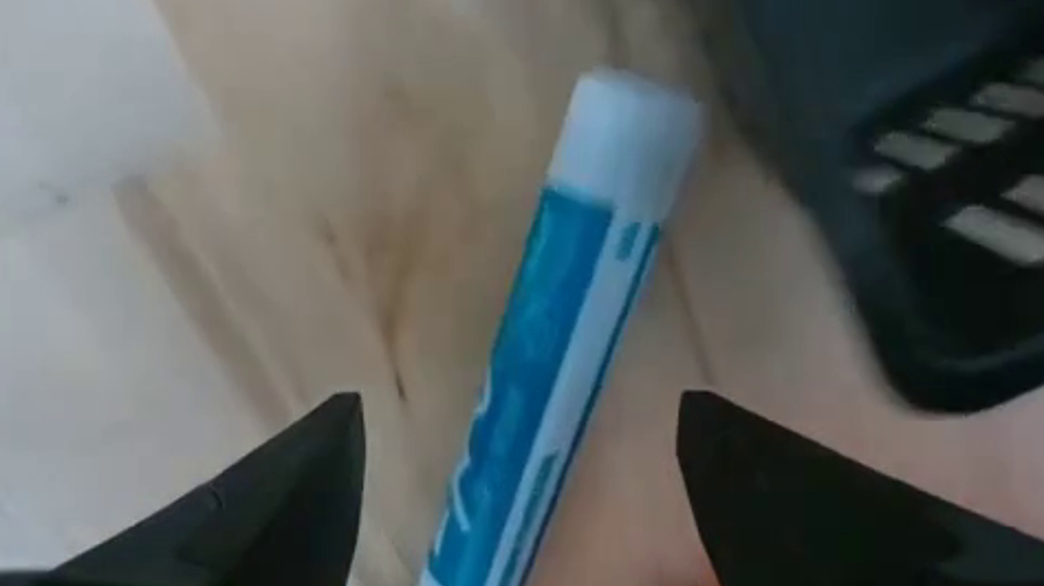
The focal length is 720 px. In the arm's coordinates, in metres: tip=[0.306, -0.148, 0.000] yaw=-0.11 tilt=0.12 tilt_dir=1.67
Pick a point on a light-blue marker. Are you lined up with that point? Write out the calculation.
Light-blue marker: pixel (545, 369)
Where the gripper would land: (522, 413)
Offset right in the image ≈ 0.003 m
Offset up in the image ≈ 0.008 m
Image right, in the arm's axes = (cos(yaw), sin(yaw)) = (cos(-0.11), sin(-0.11)) = (0.994, -0.110)
Image up, in the arm's axes = (-sin(yaw), cos(yaw)) = (0.110, 0.994)
Move = offset right × image right + offset up × image up = 0.003 × (0.994, -0.110) + 0.008 × (0.110, 0.994) = (0.004, 0.008) m
Target = tip + move = (0.306, -0.148) + (0.004, 0.008) = (0.310, -0.140) m
Length of the move = √(0.004² + 0.008²) = 0.009 m
Lined up (within 0.02 m)? 0.009 < 0.02, so yes
